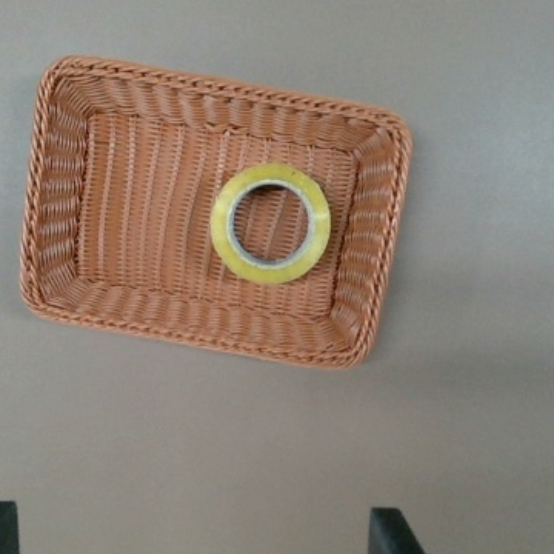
Need the left-right offset of the tape at column 250, row 268 wrt the fingertips.
Answer: 2.6 centimetres right
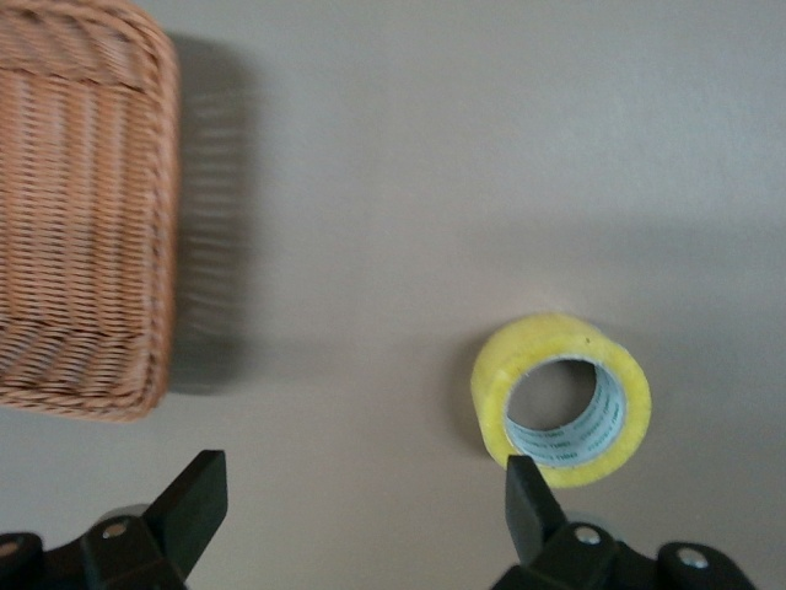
Need the left-right offset of the tape at column 577, row 454 wrt the fingertips.
Answer: 13.4 centimetres right
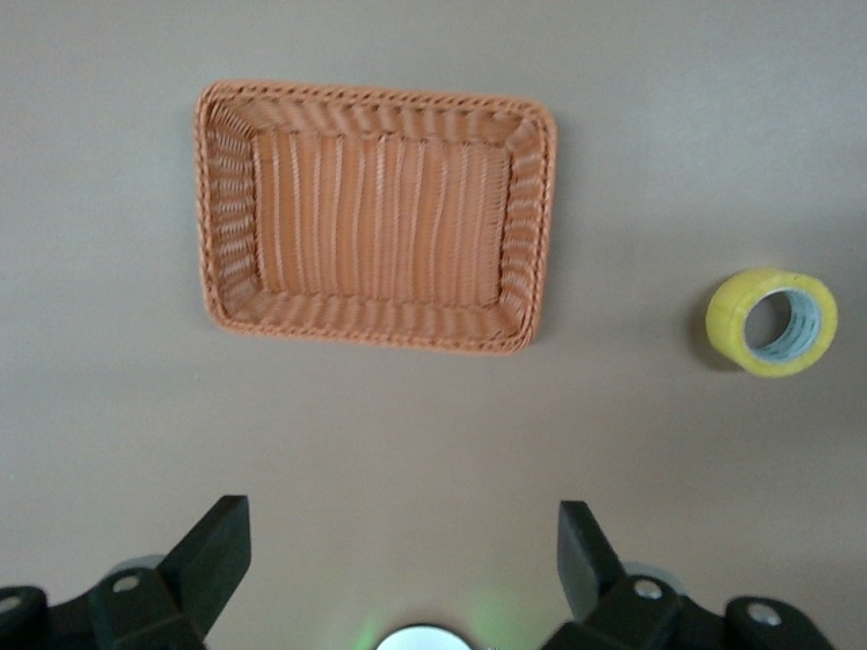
Need the left-right offset of the brown wicker basket at column 371, row 215 wrt the fingertips.
Answer: 6.1 centimetres left
